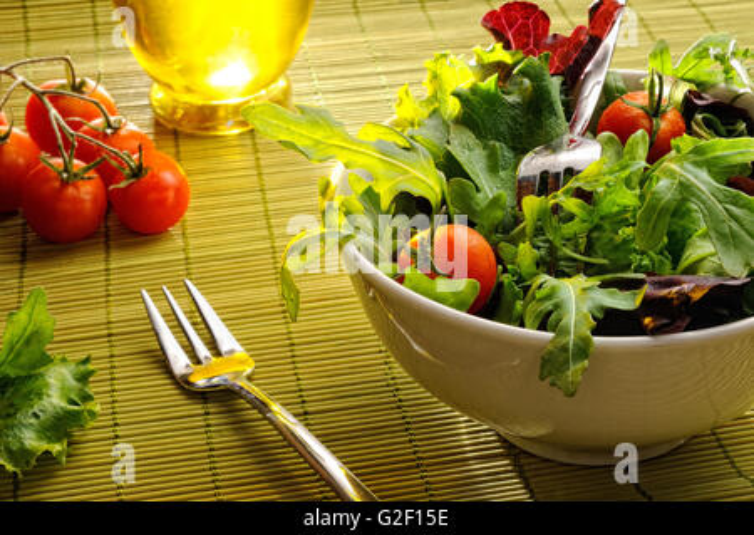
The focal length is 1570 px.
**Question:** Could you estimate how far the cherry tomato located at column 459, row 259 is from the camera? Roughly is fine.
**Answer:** ~52 centimetres.

